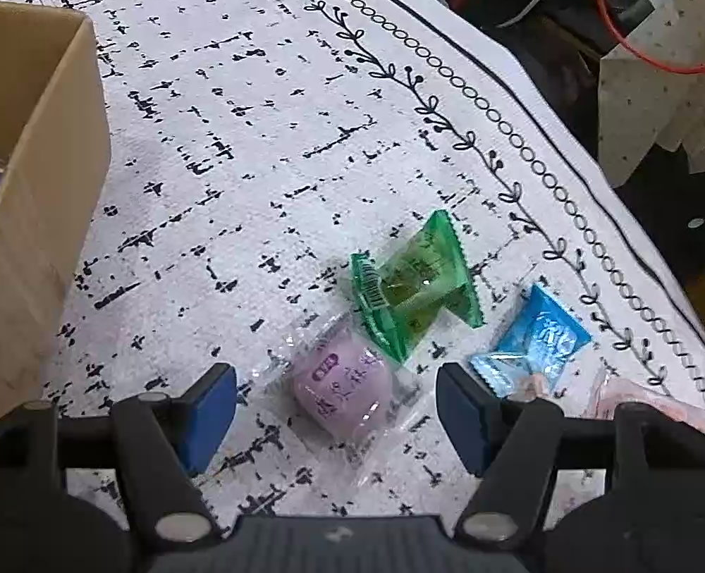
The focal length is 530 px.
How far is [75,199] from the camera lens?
0.537ft

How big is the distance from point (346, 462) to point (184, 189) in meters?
0.138

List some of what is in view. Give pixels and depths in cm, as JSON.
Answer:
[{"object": "green snack", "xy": [415, 282], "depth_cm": 20.7}, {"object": "cloth-covered bench", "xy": [274, 117], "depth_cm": 26.6}, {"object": "purple snack", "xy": [342, 390], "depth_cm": 18.0}, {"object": "blue snack", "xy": [531, 342], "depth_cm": 24.0}]

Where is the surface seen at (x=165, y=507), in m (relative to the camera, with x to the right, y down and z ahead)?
(-0.025, 0.031, 0.065)

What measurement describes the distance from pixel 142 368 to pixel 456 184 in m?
0.190

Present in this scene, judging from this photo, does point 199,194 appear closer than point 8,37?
No

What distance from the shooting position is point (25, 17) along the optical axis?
0.437ft

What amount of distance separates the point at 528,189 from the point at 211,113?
18.6 cm

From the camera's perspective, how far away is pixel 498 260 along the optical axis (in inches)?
10.75

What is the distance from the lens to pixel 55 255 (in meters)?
0.152

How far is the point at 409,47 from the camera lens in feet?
1.045

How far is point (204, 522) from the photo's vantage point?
6.3 cm

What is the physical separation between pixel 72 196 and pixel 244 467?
11.6 centimetres

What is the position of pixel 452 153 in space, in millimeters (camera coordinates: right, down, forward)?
(58, -76, 292)

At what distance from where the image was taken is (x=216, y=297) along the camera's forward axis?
21.1 cm

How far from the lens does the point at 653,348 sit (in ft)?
0.929

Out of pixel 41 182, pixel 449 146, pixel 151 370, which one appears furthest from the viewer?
pixel 449 146

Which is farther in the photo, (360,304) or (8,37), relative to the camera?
(360,304)
